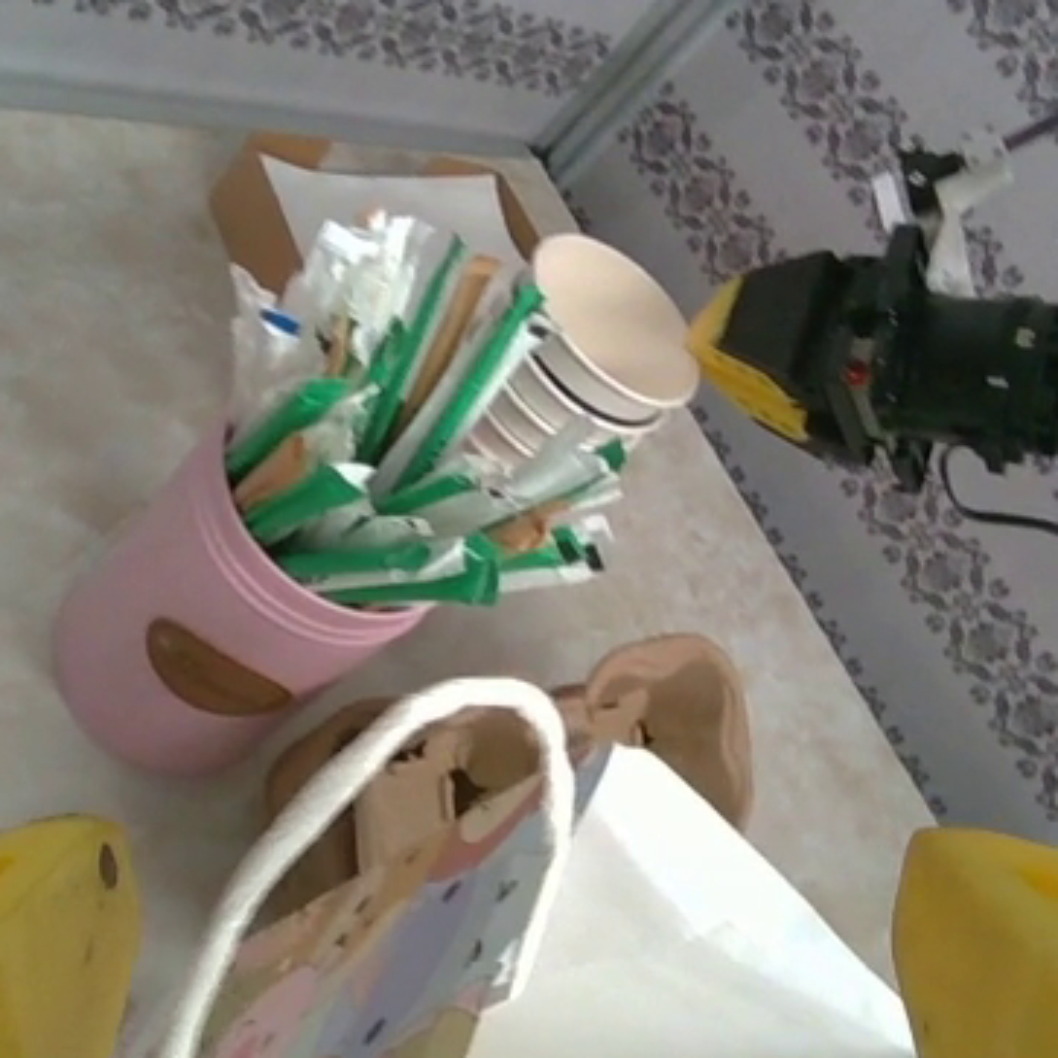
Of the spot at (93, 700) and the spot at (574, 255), the spot at (574, 255) is higher.
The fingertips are 368mm off the table.
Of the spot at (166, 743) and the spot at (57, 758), the spot at (166, 743) is higher.
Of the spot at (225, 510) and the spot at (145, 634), the spot at (145, 634) is lower.
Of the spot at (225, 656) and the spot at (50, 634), the spot at (225, 656) is higher.
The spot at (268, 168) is 51mm above the table.
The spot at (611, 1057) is 175mm above the table.
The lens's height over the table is 443mm.
